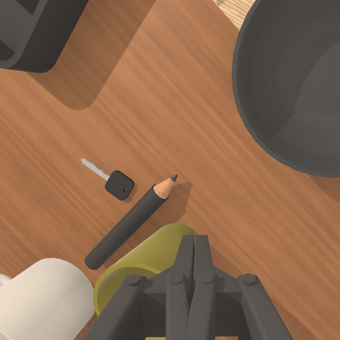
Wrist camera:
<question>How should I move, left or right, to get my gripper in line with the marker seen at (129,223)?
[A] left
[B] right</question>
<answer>[A] left</answer>
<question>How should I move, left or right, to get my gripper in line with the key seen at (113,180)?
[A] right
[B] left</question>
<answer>[B] left</answer>
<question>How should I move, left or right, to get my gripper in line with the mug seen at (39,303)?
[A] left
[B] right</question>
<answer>[A] left</answer>
